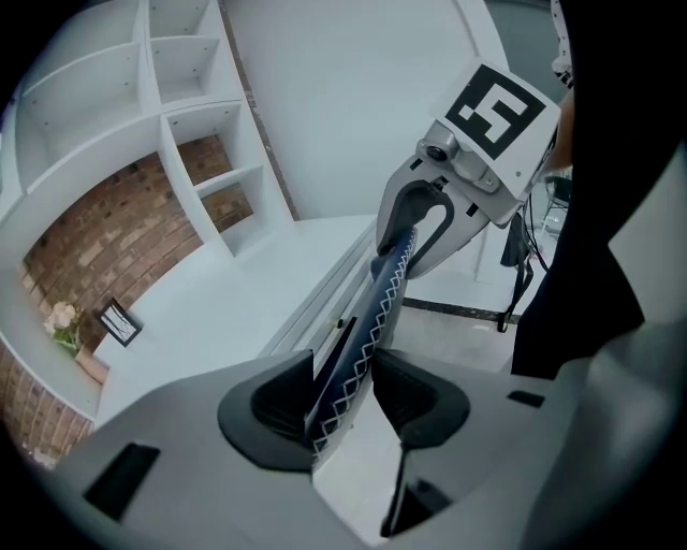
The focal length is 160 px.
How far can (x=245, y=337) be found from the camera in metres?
0.213

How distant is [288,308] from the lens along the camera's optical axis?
0.241 metres

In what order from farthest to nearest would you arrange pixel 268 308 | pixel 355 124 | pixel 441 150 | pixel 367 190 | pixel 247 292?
pixel 367 190
pixel 355 124
pixel 247 292
pixel 268 308
pixel 441 150

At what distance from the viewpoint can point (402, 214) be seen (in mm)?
167

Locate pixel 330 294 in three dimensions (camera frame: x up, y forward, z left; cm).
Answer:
(-4.1, 30.6, 2.3)

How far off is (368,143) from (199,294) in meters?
0.812

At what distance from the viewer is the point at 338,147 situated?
629 mm

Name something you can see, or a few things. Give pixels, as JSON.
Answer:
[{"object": "brick wall", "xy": [118, 215]}]

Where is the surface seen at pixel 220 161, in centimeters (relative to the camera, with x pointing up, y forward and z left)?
(52.5, 56.3, 56.9)

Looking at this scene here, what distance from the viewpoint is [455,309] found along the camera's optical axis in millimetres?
858

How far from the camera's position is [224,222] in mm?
649

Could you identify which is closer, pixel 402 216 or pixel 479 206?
pixel 479 206

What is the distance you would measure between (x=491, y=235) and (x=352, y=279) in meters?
0.653

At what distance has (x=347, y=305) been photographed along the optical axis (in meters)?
0.369

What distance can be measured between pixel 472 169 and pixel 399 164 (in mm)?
619

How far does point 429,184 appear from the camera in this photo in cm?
12.7

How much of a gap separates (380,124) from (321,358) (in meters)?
0.795
